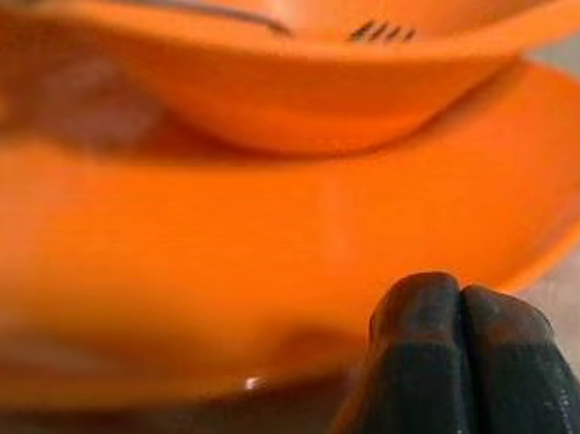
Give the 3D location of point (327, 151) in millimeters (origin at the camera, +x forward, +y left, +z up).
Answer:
(196, -11, 18)

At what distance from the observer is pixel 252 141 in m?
0.191

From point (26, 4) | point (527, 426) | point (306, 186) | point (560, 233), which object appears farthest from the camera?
point (306, 186)

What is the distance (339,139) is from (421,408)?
13.0 centimetres

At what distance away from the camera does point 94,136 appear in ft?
0.667

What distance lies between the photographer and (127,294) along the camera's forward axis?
6.08 inches

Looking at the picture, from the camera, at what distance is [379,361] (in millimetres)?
74

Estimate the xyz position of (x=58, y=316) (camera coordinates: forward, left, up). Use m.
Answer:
(0.147, 0.045, -0.020)

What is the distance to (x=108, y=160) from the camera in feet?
0.647

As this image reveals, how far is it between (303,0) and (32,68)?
0.326 feet

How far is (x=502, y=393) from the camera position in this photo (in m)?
0.068

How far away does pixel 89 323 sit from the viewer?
14.5 centimetres

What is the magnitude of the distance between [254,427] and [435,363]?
0.060 meters

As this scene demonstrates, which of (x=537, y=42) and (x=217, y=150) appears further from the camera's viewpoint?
(x=217, y=150)

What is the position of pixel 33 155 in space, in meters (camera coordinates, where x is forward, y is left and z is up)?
(0.196, 0.066, 0.016)

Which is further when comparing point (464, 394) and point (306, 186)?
point (306, 186)

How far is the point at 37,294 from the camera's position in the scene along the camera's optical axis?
15.4cm

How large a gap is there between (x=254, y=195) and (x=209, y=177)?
14 millimetres

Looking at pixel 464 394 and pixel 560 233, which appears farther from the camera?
pixel 560 233

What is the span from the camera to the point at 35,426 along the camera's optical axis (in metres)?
0.126

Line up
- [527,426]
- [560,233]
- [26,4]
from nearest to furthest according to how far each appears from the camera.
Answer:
[527,426], [26,4], [560,233]

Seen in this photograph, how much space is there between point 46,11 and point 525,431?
11.2 cm

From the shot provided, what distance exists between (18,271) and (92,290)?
18 mm
